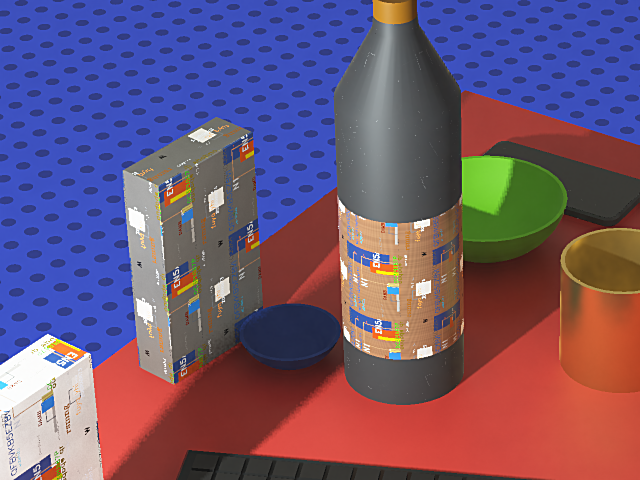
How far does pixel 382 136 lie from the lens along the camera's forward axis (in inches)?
73.83

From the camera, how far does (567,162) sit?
225.5 centimetres

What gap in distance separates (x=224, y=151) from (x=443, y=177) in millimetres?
170

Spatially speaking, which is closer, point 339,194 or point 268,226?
point 339,194

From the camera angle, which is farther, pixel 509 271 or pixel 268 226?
pixel 268 226

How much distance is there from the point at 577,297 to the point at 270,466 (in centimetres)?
25.4

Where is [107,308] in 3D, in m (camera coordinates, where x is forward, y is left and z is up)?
(3.664, 0.282, -0.091)

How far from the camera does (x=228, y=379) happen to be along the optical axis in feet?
6.66

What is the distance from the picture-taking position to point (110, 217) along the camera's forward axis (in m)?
3.86

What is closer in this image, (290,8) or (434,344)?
(434,344)

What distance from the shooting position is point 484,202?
2.20 meters

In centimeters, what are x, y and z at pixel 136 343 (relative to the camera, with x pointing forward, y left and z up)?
(207.3, 13.8, -7.8)

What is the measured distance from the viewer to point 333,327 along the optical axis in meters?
2.05

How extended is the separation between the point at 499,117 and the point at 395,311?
1.404ft

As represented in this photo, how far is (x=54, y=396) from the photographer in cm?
172.3

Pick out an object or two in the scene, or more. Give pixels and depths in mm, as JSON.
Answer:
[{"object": "bowl", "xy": [290, 335], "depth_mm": 2066}]

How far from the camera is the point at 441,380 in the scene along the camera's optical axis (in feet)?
6.54

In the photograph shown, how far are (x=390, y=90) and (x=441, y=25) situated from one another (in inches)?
96.26
